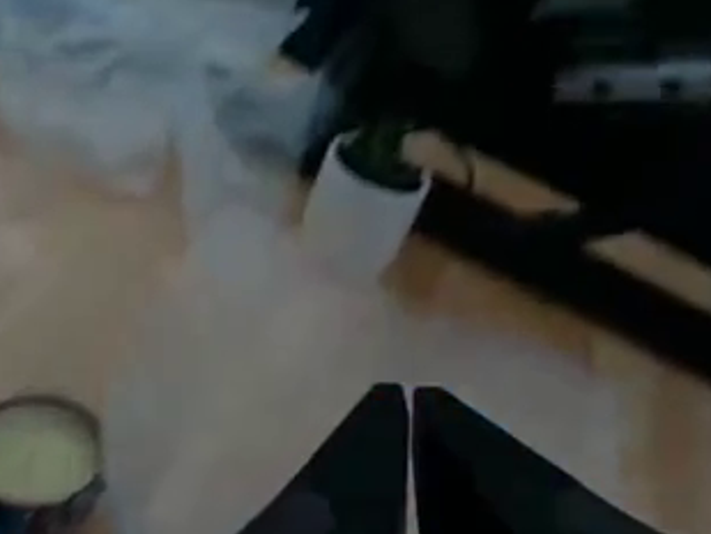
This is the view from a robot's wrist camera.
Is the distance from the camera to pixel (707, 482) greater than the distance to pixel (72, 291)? Yes.
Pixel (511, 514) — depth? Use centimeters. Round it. Roughly 7 cm.
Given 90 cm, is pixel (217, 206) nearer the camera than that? Yes.
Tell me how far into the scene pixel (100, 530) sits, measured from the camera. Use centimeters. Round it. The camera is 33 cm from pixel (100, 530).
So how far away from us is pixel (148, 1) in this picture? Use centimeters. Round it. Around 59 cm.
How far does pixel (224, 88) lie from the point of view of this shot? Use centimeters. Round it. The camera is 59 cm from pixel (224, 88).
